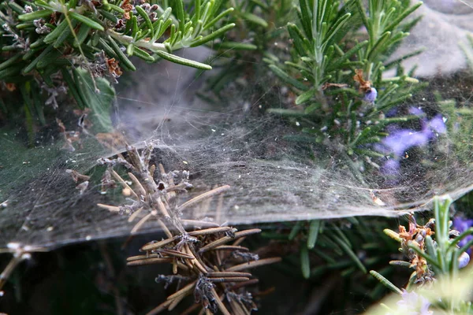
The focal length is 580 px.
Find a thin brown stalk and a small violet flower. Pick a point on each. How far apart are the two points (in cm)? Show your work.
Thin brown stalk: pixel (228, 239), depth ~ 20.8 cm
Small violet flower: pixel (408, 138), depth ~ 24.0 cm
Offset in the image plane ~ 8.3 cm
Depth offset = 24.0 - 20.8 = 3.2 cm
Distance = sqrt(offset in the image plane**2 + depth offset**2) = sqrt(8.3**2 + 3.2**2) = 8.9 cm
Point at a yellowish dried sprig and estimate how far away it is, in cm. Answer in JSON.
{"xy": [188, 239], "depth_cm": 19.9}
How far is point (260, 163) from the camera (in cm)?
24.1
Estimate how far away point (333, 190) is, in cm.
23.3
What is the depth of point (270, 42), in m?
0.278
